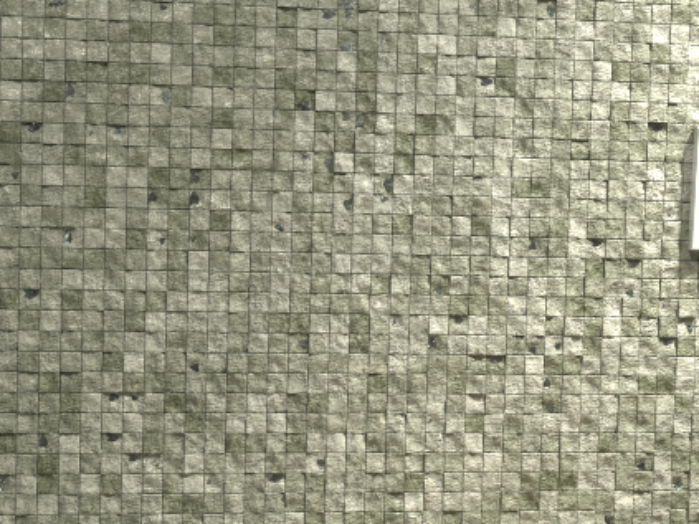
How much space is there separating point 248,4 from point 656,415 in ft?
1.97

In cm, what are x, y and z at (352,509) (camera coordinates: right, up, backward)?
(0, -25, -149)

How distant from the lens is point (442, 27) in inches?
57.3

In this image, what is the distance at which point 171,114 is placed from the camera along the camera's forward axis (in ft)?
4.70

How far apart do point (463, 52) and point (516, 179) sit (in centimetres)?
14

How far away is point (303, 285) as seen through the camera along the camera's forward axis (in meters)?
1.47

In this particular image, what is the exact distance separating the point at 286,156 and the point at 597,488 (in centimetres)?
48

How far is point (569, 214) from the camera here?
1488 mm

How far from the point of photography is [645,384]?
4.96 ft

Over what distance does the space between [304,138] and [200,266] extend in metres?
0.17

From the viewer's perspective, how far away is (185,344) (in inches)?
57.5

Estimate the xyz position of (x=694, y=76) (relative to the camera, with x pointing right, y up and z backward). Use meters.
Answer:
(0.36, 0.19, -1.49)

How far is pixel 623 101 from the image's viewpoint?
1485mm

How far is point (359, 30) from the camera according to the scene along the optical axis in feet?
4.75

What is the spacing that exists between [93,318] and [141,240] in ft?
0.30

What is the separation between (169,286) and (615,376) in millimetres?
472

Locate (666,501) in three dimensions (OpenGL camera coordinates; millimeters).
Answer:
(337, -254, -1526)

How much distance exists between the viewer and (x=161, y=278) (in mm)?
1448
